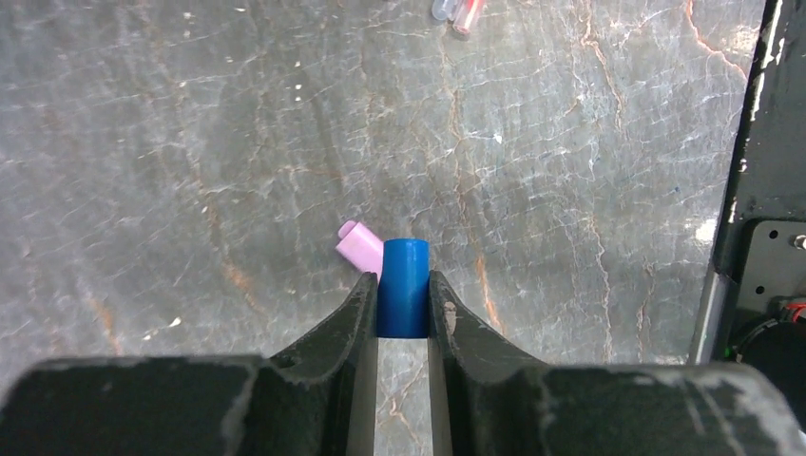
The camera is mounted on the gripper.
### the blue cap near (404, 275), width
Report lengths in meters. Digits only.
0.015

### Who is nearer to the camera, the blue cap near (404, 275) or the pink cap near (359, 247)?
blue cap

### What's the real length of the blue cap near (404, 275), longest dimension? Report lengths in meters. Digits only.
0.030

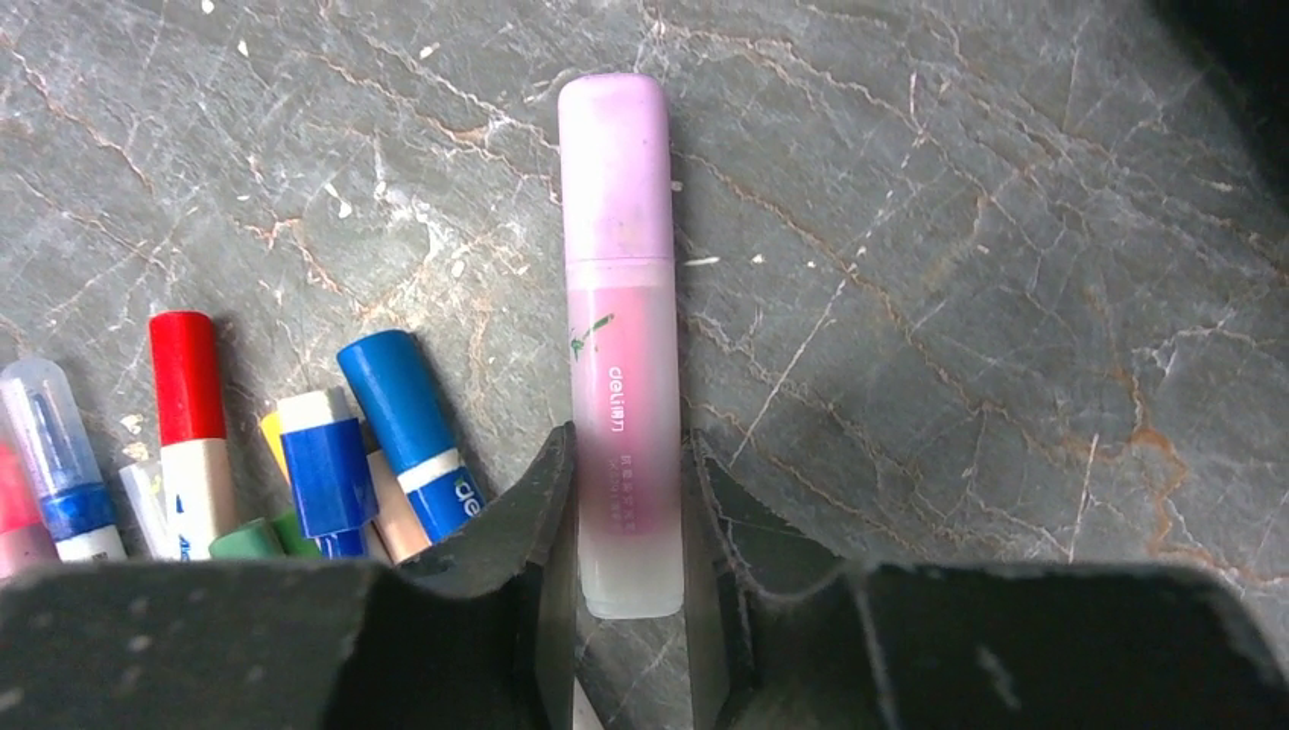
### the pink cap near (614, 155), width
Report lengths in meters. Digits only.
0.023

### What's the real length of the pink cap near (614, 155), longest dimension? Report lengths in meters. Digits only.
0.038

